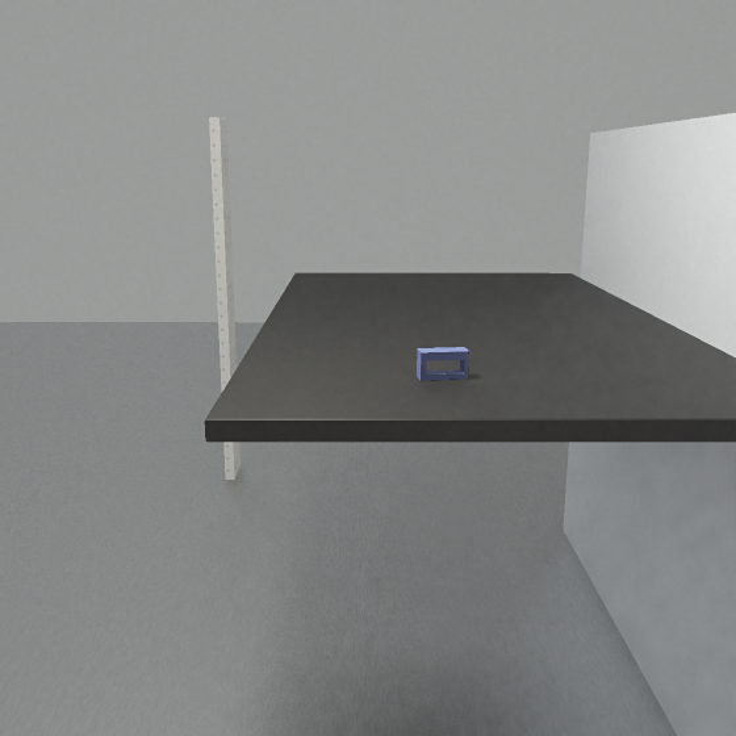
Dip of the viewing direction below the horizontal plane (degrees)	14
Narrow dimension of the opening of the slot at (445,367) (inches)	0.8
